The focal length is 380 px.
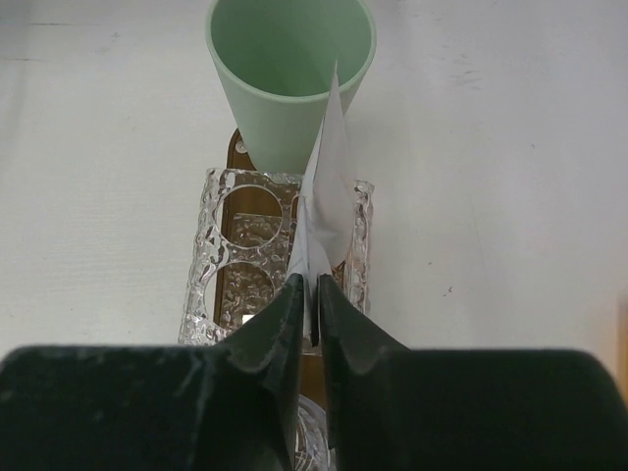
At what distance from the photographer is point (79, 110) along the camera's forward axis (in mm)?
338

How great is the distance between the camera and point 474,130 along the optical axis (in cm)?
37.3

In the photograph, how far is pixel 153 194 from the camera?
1.057 ft

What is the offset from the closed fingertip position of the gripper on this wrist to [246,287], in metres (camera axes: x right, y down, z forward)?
(-0.035, 0.009, 0.056)

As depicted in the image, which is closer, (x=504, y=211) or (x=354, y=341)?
(x=354, y=341)

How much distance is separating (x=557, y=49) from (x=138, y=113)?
44.2 cm

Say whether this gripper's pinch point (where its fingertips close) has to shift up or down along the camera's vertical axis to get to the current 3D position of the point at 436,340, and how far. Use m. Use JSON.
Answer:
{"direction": "down", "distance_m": 0.066}

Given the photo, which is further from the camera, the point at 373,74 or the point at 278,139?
the point at 373,74

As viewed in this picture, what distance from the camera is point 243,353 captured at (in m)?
0.074

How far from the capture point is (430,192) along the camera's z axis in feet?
1.144

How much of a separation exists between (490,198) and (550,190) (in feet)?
0.211

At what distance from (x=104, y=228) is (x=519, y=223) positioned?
0.362 metres

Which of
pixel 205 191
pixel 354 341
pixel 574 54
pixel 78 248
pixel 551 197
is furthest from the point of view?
pixel 574 54

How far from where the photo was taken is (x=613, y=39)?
42.7 centimetres

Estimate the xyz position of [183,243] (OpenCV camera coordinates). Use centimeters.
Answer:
(-10.8, 0.5, 31.3)

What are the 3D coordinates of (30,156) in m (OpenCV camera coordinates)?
(-0.242, -0.070, 0.321)

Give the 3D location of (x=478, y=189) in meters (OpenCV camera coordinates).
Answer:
(0.152, -0.045, 0.355)

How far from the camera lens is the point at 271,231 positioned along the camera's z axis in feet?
0.707

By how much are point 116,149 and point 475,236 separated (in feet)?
1.070

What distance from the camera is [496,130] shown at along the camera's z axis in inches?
14.79

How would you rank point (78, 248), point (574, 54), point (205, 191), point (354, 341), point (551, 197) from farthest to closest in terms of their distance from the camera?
1. point (574, 54)
2. point (551, 197)
3. point (78, 248)
4. point (205, 191)
5. point (354, 341)

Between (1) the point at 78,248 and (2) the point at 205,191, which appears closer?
(2) the point at 205,191

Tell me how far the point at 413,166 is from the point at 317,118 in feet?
0.578

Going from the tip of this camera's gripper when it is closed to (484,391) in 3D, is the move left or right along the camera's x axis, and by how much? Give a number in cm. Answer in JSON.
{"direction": "right", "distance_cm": 1.6}

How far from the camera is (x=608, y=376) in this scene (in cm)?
3.3

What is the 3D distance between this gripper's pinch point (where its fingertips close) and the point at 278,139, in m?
0.111

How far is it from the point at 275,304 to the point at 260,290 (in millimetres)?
100
